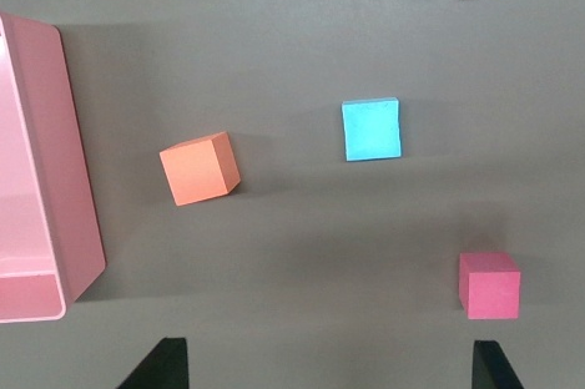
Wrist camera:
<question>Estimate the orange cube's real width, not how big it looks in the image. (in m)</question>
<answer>0.077</answer>
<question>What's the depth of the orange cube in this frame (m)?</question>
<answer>0.517</answer>
